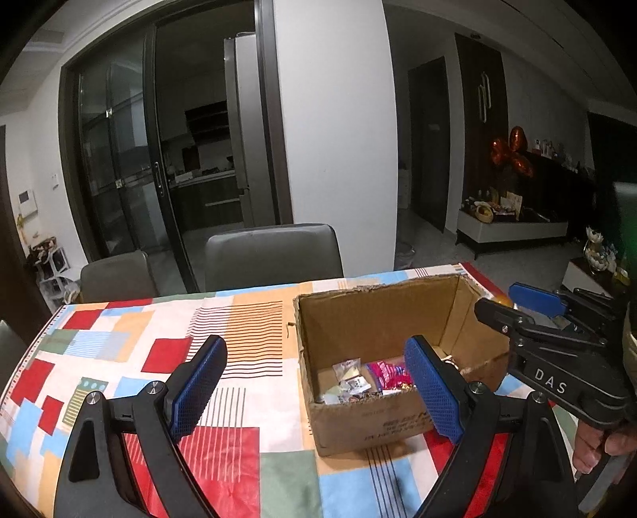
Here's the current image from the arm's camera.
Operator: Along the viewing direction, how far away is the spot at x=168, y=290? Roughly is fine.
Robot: 156 cm
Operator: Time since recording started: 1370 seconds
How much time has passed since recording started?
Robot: 1370 seconds
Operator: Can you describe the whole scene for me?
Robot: A table with a colourful patchwork-style cloth stands in a home, with dark chairs on its far side and an open cardboard box on top. Black gripper parts with blue pads reach in from the near side, and a person's fingers show at the right edge. Behind the table are a glass sliding door into another room, a white wall, and a living area with red balloons.
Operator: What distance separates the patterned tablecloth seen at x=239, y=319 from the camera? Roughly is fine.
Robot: 48 cm
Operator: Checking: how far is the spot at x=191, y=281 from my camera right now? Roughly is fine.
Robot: 150 cm
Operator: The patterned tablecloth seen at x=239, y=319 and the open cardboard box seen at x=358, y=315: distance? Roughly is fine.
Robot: 28 cm
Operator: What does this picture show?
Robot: It shows a robotic gripper over a dining table with an open cardboard box holding a few small packets.
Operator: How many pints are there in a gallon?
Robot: There are eight pints in a gallon.
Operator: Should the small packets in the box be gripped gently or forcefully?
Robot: Gently
